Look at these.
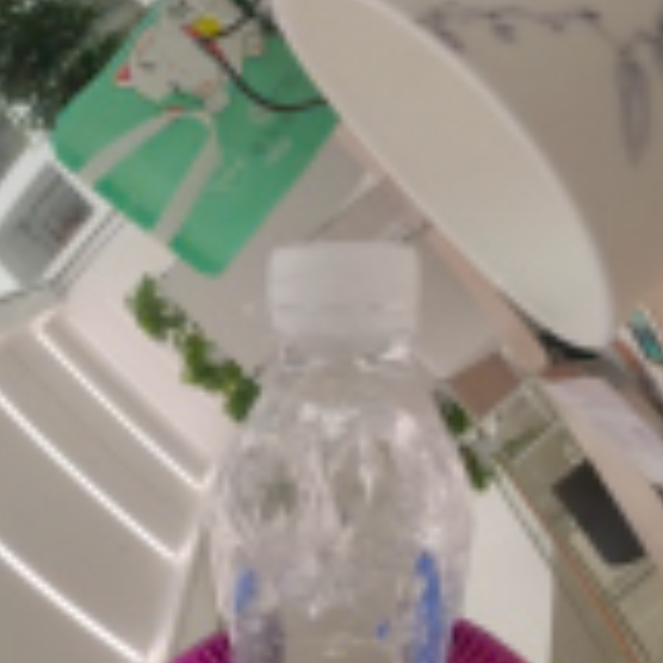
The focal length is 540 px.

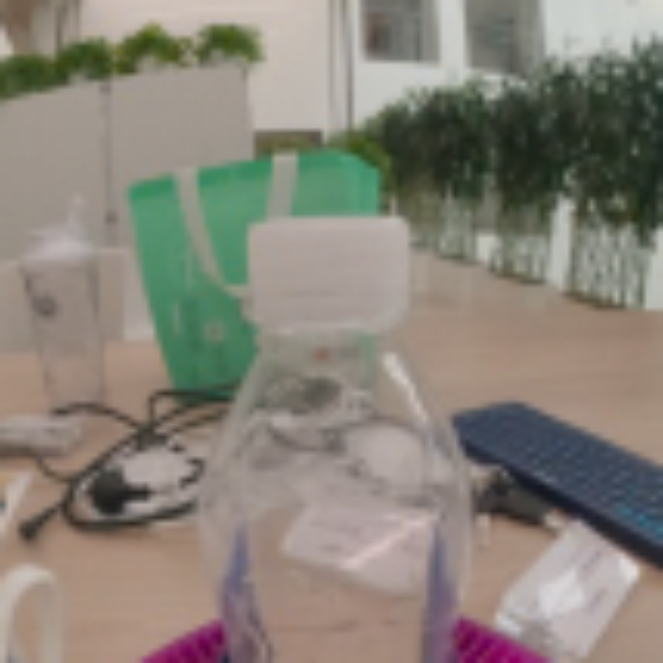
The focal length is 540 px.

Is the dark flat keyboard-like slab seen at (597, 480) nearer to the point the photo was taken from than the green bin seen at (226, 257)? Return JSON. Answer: {"estimate": true}
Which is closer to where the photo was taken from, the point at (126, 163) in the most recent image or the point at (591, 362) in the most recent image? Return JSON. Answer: {"estimate": "point at (591, 362) in the most recent image"}
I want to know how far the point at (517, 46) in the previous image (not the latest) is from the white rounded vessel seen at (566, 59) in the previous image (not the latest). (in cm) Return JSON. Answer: {"estimate_cm": 0.8}
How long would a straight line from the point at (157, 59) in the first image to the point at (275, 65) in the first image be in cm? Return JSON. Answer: {"estimate_cm": 11.9}
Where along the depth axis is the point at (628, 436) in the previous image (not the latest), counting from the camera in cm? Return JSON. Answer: {"estimate_cm": 47.2}
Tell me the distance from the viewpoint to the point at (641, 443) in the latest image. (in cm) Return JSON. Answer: {"estimate_cm": 44.8}
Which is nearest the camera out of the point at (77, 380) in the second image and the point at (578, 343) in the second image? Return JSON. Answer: {"estimate": "point at (77, 380) in the second image"}
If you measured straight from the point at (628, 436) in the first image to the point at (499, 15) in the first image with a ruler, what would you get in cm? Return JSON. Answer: {"estimate_cm": 50.9}
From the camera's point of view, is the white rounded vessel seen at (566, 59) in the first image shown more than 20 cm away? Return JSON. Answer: {"estimate": false}
